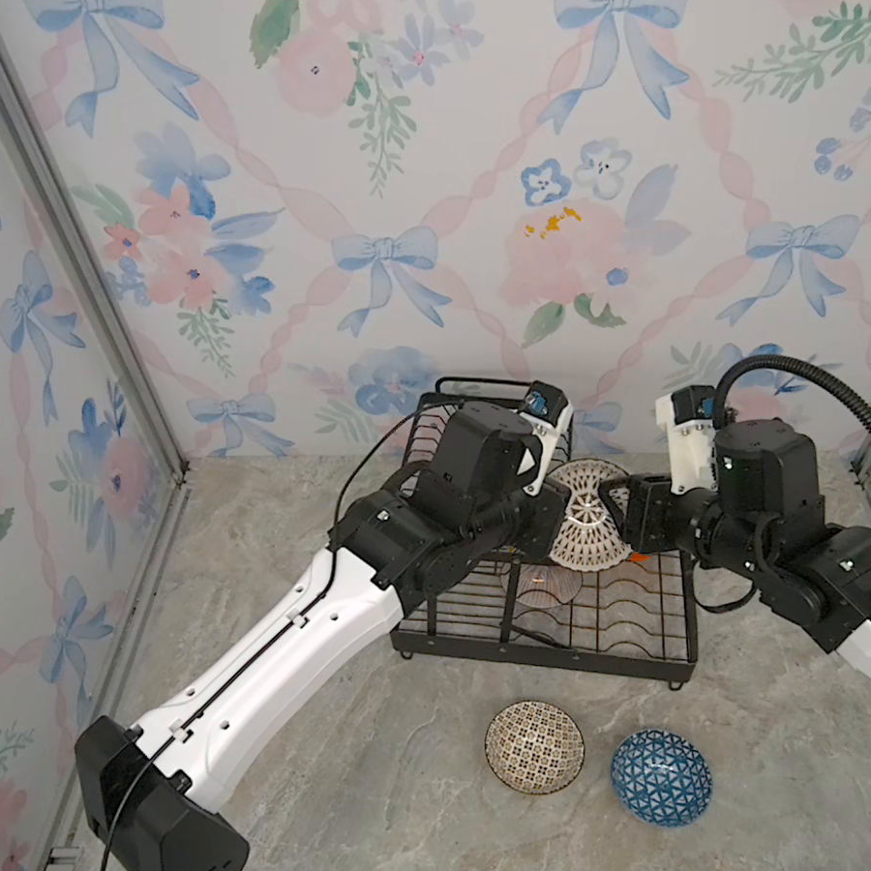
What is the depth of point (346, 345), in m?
1.090
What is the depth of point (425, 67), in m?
0.816
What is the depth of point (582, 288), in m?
1.025
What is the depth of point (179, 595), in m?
1.064
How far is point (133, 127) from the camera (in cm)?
85.4
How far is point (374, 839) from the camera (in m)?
0.845
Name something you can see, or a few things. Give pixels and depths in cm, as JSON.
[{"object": "blue triangle pattern bowl", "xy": [660, 775], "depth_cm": 88.3}]
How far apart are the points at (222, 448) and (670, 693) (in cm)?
83.1
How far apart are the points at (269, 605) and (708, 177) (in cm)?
82.2
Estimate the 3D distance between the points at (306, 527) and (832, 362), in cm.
85.7
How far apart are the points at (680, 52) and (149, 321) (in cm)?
77.7
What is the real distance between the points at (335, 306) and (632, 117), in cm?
45.9
